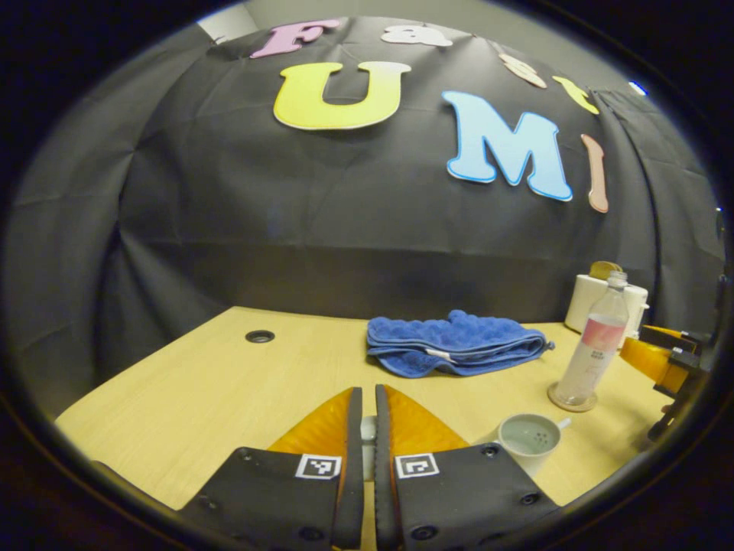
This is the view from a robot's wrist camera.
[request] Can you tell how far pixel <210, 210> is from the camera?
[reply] About 46.2 centimetres
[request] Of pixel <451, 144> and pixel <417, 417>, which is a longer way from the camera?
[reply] Pixel <451, 144>
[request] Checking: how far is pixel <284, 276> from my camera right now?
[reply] About 52.3 centimetres
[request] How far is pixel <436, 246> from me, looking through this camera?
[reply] About 49.6 centimetres
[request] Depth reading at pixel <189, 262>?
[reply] About 49.2 centimetres
